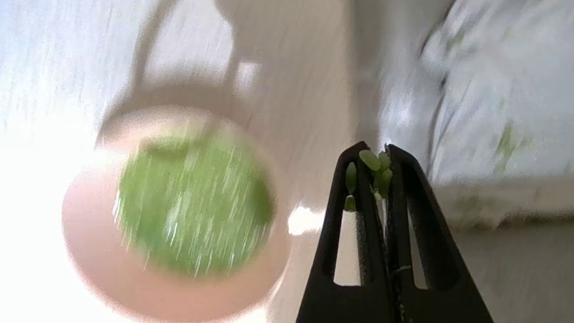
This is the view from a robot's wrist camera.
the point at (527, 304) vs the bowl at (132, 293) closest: the bowl at (132, 293)
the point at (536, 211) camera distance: 48 cm
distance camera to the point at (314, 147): 27 cm
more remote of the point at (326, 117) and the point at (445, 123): the point at (445, 123)
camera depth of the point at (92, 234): 27 cm
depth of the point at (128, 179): 27 cm
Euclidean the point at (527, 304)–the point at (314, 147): 24 cm
